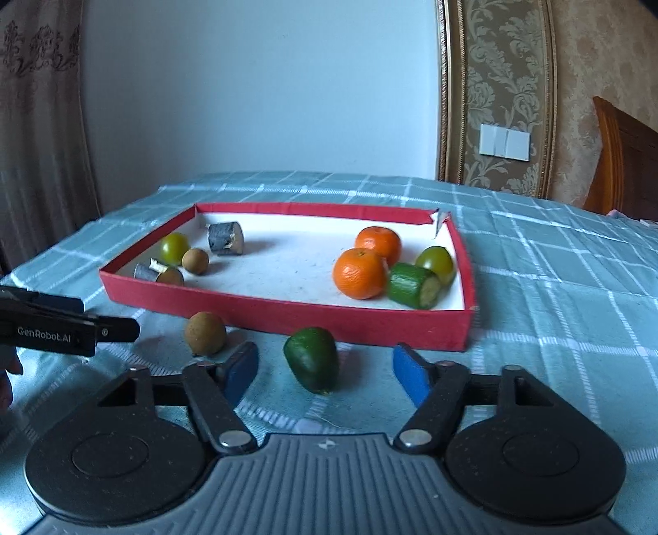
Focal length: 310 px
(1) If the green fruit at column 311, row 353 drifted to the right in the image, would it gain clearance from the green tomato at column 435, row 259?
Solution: no
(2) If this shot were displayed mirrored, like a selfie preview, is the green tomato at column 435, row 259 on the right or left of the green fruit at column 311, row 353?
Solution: left
